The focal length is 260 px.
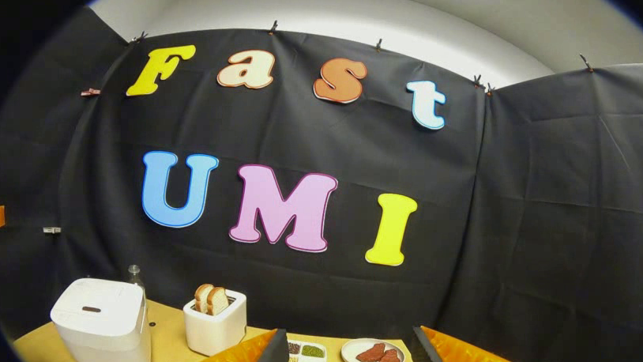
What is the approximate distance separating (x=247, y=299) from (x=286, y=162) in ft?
1.926

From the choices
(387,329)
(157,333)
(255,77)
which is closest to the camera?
(157,333)

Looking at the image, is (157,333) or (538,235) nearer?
(157,333)

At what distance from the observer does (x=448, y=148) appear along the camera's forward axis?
1007 millimetres

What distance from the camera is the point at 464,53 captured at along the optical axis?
123.4 cm

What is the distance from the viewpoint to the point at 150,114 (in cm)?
84.2

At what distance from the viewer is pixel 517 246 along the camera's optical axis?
0.699 meters

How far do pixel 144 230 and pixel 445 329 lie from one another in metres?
1.341

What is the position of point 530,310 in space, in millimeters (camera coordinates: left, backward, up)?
(-699, -520, -464)

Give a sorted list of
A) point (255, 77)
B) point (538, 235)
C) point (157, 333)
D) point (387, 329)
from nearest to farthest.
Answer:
point (157, 333)
point (538, 235)
point (387, 329)
point (255, 77)

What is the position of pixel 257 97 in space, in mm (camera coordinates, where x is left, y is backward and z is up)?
(258, -933, 379)

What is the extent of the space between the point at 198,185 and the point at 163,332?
589mm

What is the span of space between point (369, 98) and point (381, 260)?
74.1 centimetres

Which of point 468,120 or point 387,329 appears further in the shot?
point 468,120

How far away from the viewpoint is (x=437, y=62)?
1.179 m

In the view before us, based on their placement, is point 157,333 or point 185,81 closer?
point 157,333

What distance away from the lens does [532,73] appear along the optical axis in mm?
1274

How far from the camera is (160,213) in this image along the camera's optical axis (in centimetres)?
81.7

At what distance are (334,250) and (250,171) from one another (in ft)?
1.434

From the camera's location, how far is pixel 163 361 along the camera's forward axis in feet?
1.284

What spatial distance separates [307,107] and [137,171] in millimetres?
732

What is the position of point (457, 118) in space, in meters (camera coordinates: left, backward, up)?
(-0.631, -1.054, 0.362)

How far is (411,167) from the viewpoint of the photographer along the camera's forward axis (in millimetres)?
962
